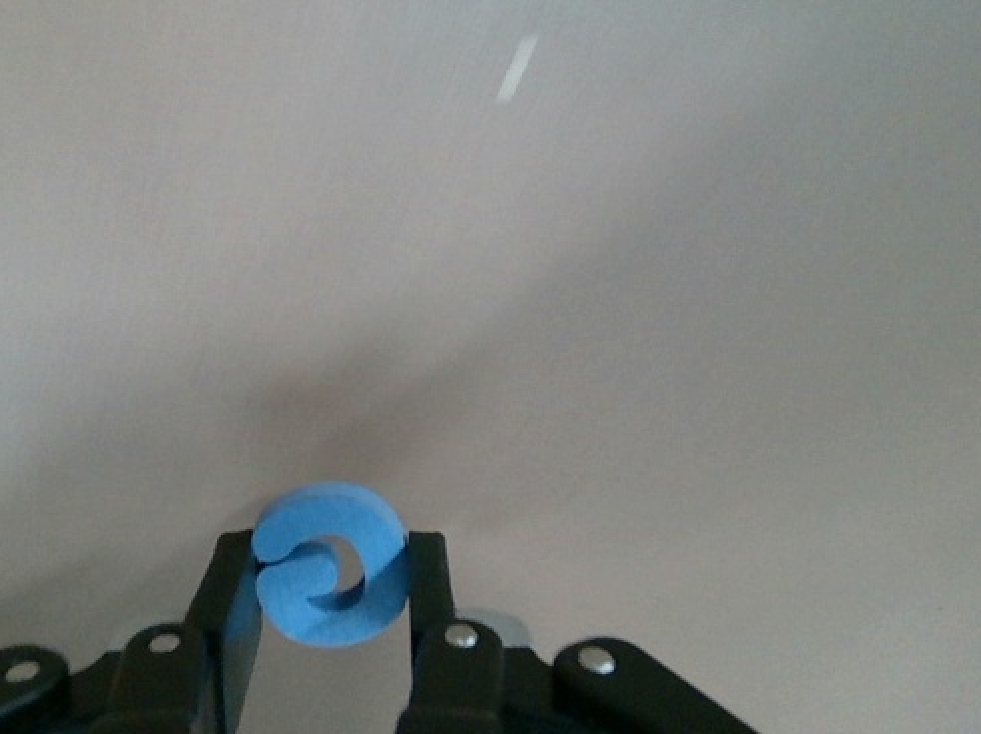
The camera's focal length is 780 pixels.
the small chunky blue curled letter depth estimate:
14.7 cm
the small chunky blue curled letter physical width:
2.9 cm
